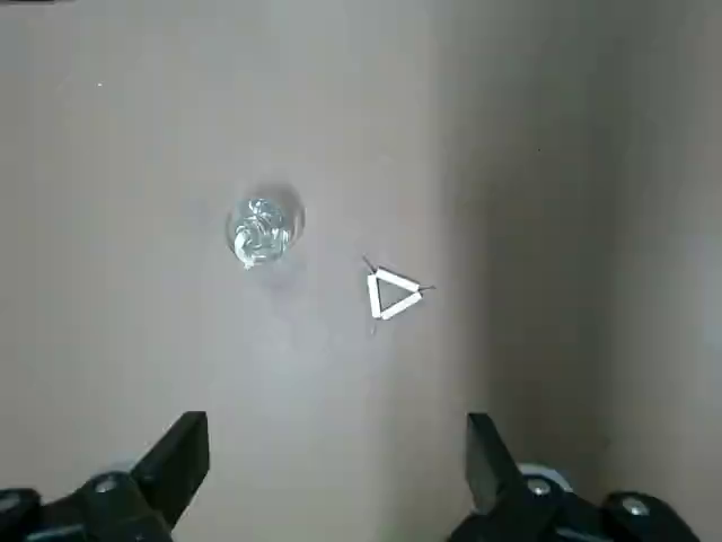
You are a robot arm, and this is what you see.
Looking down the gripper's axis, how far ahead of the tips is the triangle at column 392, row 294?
40.6 centimeters.
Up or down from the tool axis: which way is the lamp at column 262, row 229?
Up.
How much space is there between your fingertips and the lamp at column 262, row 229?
38.6 centimeters.
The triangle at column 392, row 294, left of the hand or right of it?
Right.
